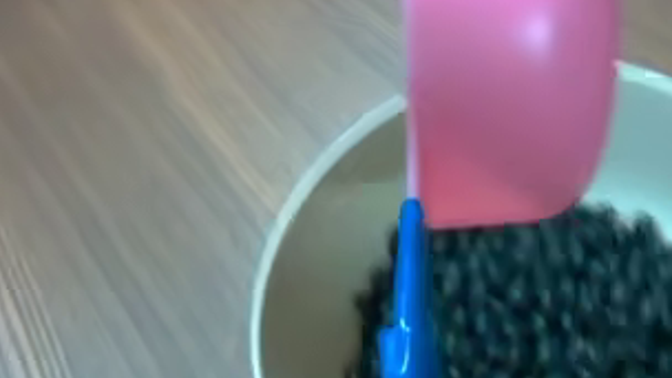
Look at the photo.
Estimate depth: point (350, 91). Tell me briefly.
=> Relative to the camera, point (350, 91) sits at a depth of 40.7 cm.
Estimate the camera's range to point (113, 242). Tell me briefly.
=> The z-distance from the camera to point (113, 242) is 40.6 cm.
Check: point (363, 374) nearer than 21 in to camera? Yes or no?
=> Yes.
